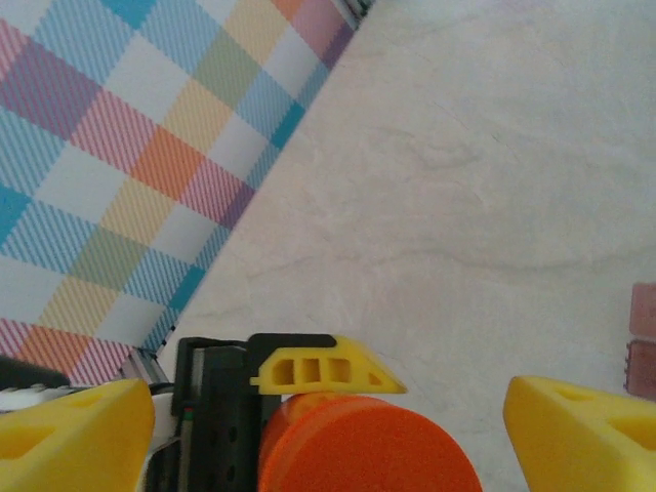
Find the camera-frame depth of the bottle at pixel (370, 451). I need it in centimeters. 9.3
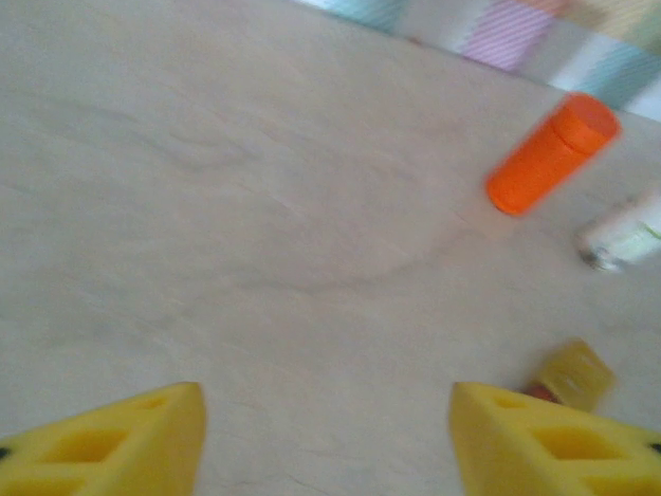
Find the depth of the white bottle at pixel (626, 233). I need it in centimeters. 36.4
